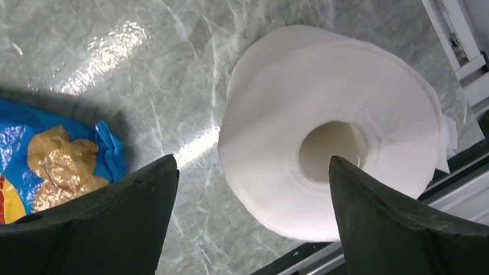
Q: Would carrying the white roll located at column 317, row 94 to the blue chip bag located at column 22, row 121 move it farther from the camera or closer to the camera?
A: farther
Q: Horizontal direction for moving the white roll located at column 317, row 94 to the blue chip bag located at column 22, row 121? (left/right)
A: left
